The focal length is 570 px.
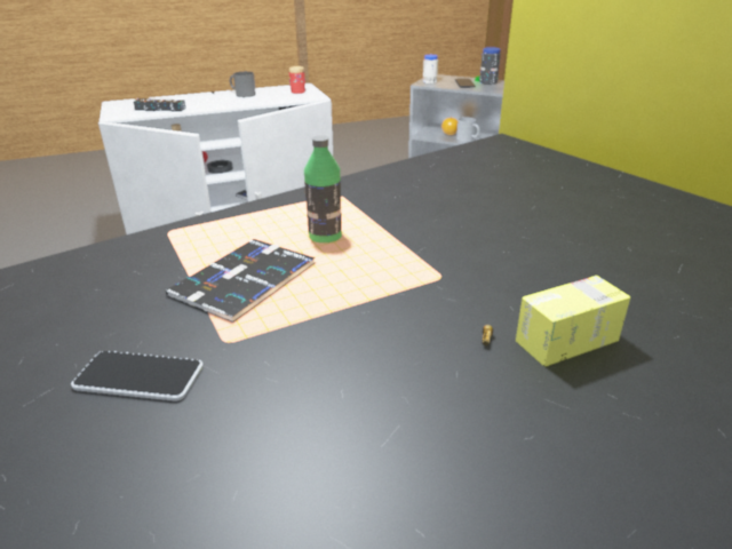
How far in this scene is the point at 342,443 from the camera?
662 mm

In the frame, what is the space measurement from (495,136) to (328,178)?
79.1 centimetres

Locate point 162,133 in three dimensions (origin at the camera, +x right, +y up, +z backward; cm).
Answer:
(-70.1, 48.7, -196.4)

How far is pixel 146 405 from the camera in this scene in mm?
718

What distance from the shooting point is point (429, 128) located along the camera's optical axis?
275.5 centimetres

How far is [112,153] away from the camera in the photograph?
210.4 cm

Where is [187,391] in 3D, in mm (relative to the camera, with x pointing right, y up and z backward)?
(-231, -151, -733)

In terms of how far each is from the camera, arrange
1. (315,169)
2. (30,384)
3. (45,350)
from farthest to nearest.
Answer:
(315,169)
(45,350)
(30,384)

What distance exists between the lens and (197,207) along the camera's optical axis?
2.070 metres

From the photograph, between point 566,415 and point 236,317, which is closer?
point 566,415

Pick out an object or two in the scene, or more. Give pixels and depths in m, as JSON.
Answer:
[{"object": "book", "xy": [240, 279], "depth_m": 0.956}, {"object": "phone", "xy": [138, 375], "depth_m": 0.754}, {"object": "box", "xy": [571, 319], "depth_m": 0.749}, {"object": "bottle", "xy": [323, 193], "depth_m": 1.035}]

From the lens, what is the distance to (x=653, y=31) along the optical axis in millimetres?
1235

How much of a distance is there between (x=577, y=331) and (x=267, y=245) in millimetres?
568

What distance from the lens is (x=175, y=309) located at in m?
0.901

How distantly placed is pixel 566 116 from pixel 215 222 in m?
0.935

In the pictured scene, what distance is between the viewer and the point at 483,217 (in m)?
1.178

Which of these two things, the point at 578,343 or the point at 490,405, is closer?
the point at 490,405

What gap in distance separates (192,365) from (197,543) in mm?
267
